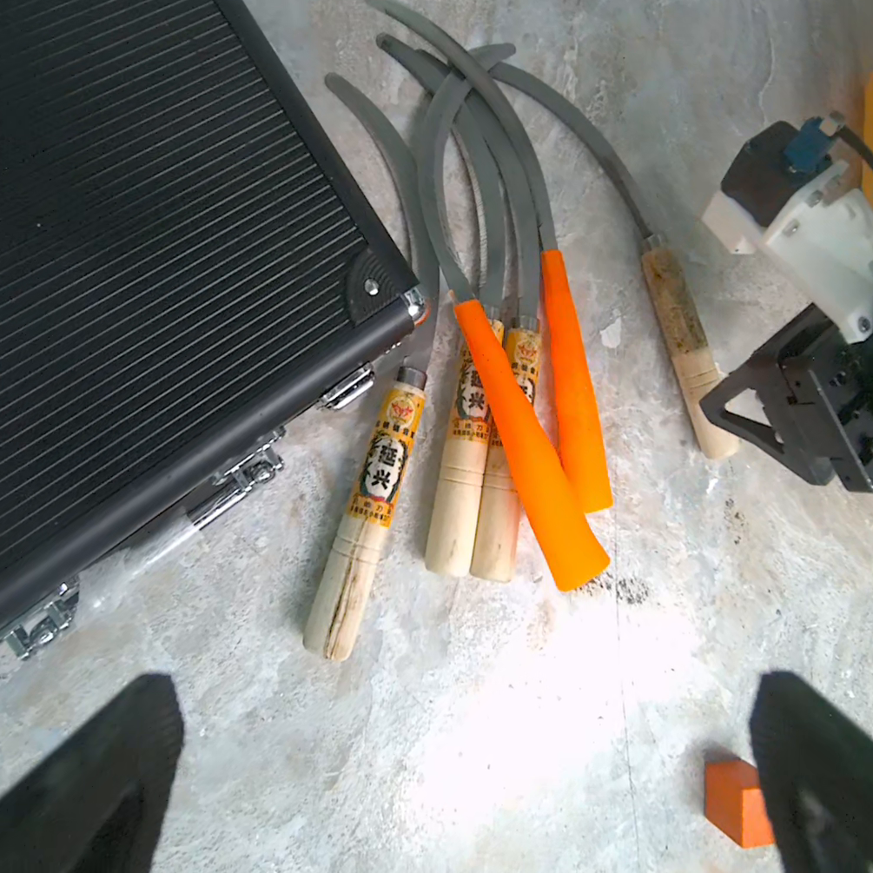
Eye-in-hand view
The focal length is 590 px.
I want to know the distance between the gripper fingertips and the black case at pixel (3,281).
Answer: roughly 221 mm
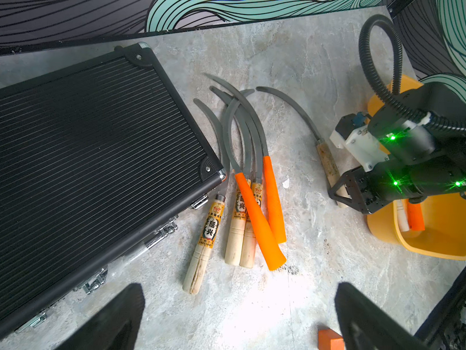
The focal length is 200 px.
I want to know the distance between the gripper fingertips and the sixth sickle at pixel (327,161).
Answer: roughly 361 mm
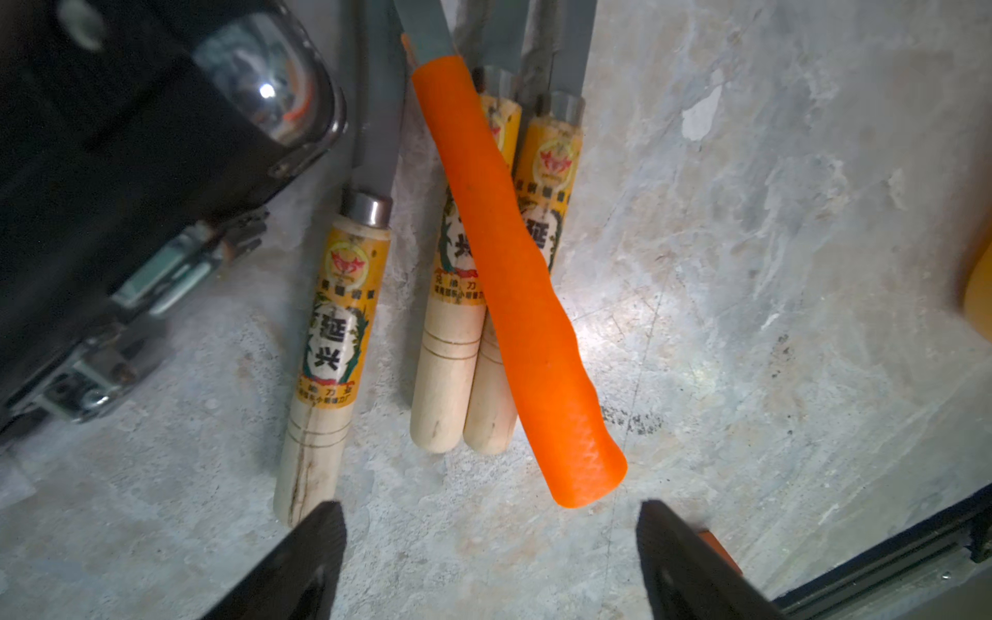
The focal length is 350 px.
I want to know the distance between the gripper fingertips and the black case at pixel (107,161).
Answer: roughly 107 mm
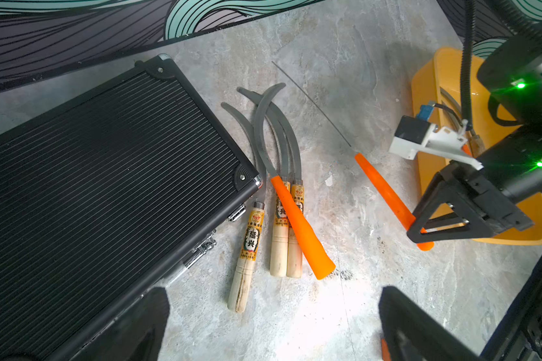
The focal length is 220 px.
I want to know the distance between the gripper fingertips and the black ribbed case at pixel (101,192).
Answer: roughly 226 mm
